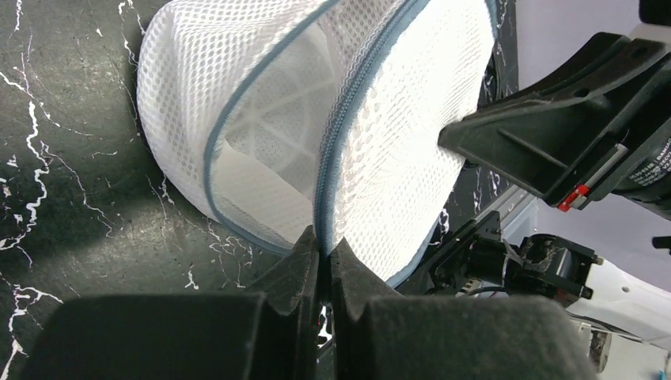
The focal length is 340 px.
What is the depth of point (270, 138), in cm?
22.0
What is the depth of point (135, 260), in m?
0.217
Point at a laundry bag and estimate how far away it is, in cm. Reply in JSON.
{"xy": [297, 98], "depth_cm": 21.0}
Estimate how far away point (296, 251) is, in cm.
11.1
